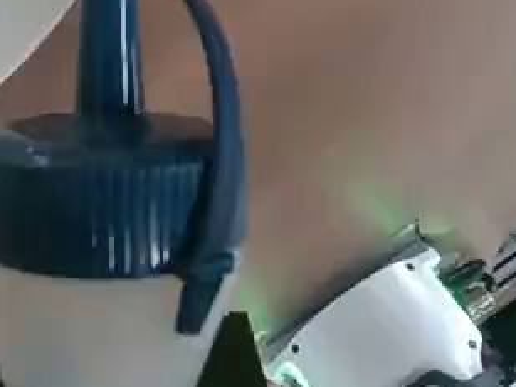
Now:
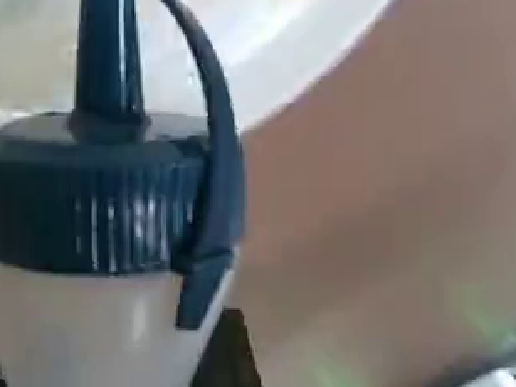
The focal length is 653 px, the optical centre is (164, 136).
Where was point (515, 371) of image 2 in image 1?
[410, 261]
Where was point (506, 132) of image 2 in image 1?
[363, 47]
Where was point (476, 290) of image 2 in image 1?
[359, 199]
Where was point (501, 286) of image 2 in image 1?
[387, 191]
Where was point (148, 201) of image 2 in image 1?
moved
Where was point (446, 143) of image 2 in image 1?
[290, 70]
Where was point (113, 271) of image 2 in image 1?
moved
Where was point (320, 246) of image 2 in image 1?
hidden
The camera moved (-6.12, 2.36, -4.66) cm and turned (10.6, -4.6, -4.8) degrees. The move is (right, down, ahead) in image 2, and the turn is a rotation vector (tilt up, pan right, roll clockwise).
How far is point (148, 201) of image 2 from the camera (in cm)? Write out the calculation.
Same point in image 1: it moved, so can't triangulate
Depth ≈ 9.7 cm
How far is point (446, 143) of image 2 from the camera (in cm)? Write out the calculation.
Same point in image 1: (290, 70)
Lens distortion: small
Without the rotation = (290, 70) rotated by (-10.6, 4.6, 4.8) degrees = (346, 204)
Disparity in x = 346 − 446 = -100 px
Pixels from centre = 346 − 164 = 182 px
Depth = (focal length × move right − pixels from centre × move ahead) / disparity = (653 × (-6.12) − 182 × (-4.66)) / (-100) = (-3996.36 − (-848.12)) / (-100) = -3148.24 / (-100) = 31.5 cm
